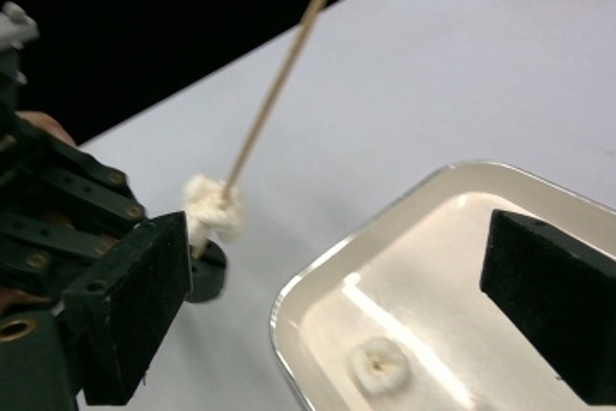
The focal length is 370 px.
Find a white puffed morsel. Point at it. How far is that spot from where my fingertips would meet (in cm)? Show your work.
Where the fingertips would meet: pixel (331, 226), depth ≈ 11.2 cm
White puffed morsel: pixel (213, 213), depth ≈ 12.5 cm
Forward = object depth - fingertip depth = 12.5 - 11.2 = 1.3 cm
Right of the fingertips ≈ -3.9 cm
Down from the fingertips ≈ -0.4 cm
Total distance = √(forward² + right² + down²) = √(1.3² + (-3.9)² + (-0.4)²) = 4.1 cm
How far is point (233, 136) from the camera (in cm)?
34.0
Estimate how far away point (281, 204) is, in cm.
25.7
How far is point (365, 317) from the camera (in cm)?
17.9
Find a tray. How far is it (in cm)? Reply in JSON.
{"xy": [389, 286], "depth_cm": 18.6}
